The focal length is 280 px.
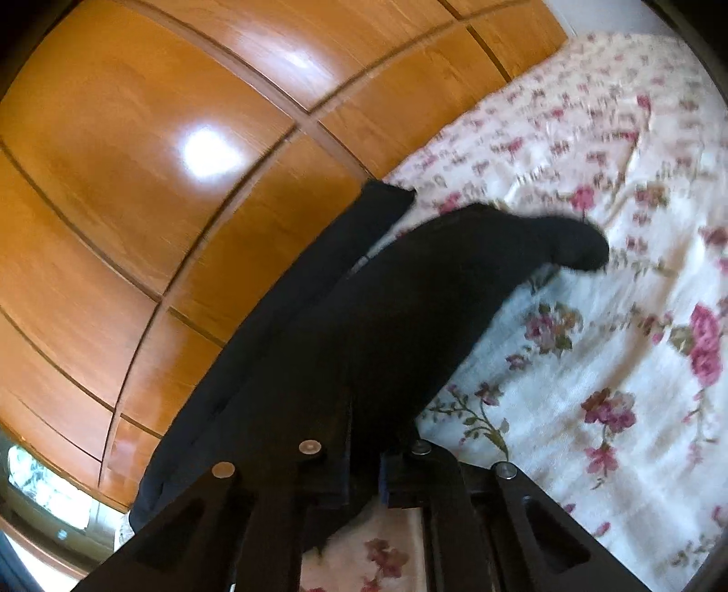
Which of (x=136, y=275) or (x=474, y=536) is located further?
(x=136, y=275)

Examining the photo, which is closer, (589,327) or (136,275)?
(589,327)

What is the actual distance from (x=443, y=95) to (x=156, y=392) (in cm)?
87.9

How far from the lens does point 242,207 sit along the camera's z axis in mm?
407

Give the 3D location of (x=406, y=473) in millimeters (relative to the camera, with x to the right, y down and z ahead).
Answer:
(14, 48, 76)

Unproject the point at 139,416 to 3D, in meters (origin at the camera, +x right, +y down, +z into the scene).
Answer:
(-0.586, 0.258, 0.523)

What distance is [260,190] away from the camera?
0.40 m

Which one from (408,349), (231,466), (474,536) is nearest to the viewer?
(474,536)

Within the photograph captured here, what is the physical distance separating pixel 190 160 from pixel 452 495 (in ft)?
1.69

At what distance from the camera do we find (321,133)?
1.240 feet

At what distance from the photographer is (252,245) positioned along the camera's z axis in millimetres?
440

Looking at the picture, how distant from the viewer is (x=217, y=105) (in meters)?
0.31

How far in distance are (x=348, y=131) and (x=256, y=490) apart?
0.48m

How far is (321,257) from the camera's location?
1.045ft

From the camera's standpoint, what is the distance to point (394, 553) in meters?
0.09

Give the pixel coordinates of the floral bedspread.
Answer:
(614,364)

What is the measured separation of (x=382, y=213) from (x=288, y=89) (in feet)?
0.99

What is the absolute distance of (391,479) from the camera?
0.245 ft
